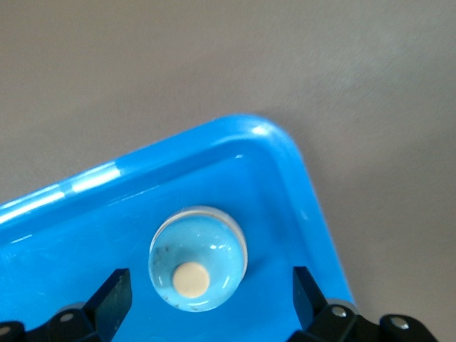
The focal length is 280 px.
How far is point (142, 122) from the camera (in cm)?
18.8
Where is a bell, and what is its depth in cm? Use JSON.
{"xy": [197, 258], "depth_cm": 15.4}
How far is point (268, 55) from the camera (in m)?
0.181
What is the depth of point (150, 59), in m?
0.184
